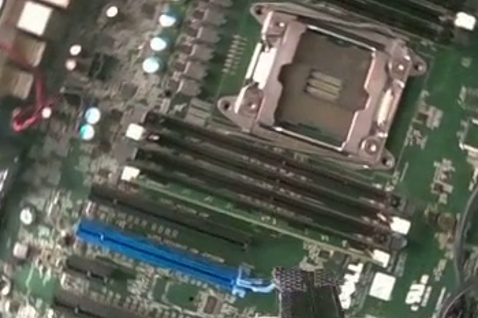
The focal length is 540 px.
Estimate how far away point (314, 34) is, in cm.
29.9
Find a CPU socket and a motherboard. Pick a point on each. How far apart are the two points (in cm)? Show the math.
CPU socket: pixel (328, 75), depth: about 30.0 cm
Motherboard: pixel (295, 88), depth: about 29.8 cm
Difference in the image plane: about 2.0 cm
Depth difference = 30.0 - 29.8 = 0.2 cm
Distance = sqrt(difference in the image plane^2 + depth difference^2) = sqrt(2.0^2 + 0.2^2) = 2.0 cm
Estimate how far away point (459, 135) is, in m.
0.30
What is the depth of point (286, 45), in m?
0.29
